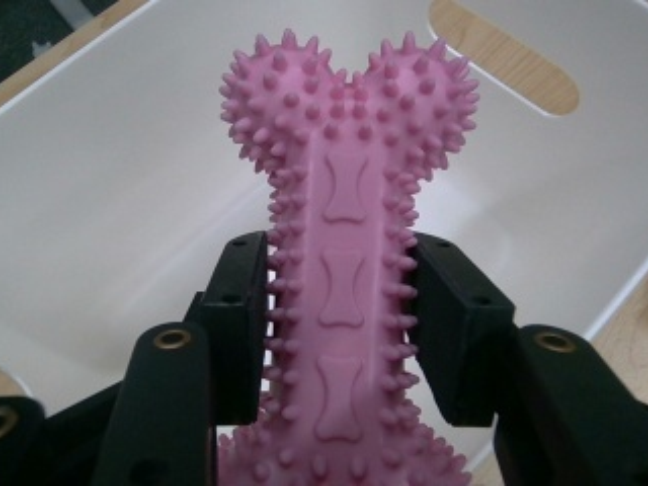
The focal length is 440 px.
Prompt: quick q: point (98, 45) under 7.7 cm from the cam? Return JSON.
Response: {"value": false}

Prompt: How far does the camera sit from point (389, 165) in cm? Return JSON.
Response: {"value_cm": 8.2}

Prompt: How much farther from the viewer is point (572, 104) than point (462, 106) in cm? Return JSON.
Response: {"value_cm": 11.3}

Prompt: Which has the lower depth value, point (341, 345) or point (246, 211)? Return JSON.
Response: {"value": "point (341, 345)"}

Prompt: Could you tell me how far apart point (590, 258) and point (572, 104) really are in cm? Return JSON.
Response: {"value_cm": 6.7}

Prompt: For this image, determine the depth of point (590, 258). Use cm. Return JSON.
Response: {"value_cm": 19.0}

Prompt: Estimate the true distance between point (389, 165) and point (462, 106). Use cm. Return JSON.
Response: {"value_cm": 1.8}

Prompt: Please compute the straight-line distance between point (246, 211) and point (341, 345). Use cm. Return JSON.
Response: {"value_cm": 22.1}

